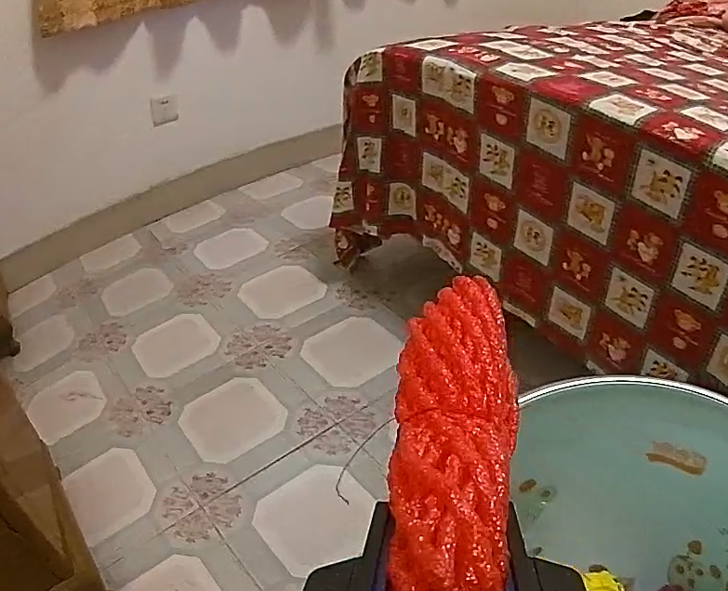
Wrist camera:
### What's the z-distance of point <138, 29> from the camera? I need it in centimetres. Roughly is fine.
approx. 149 cm

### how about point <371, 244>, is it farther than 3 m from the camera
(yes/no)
no

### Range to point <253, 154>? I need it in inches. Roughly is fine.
approx. 77 in

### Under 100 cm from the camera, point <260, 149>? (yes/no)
no

